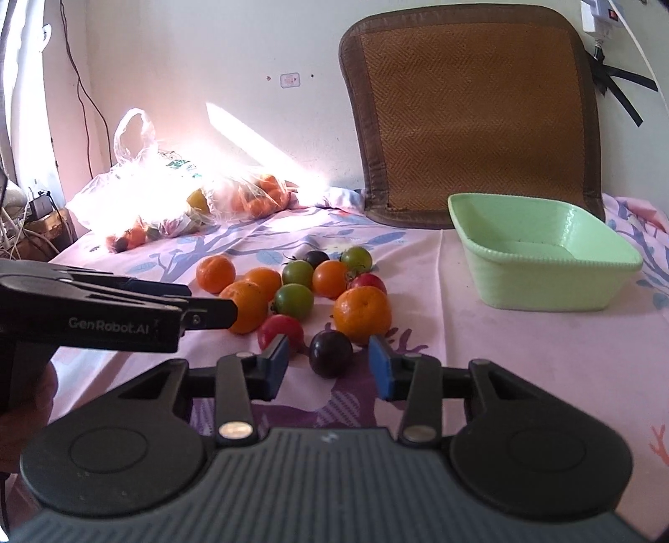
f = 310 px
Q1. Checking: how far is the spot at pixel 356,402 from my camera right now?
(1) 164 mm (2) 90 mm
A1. 1

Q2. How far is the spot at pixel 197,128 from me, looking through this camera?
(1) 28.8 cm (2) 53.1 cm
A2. 2

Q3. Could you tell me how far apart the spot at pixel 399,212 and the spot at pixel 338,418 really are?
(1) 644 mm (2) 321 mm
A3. 2

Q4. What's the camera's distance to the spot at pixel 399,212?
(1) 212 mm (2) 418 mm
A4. 2

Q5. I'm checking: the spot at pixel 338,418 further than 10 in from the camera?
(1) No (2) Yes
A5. 1

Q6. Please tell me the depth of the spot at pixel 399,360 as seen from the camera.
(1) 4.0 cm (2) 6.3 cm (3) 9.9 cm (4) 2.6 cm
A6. 3

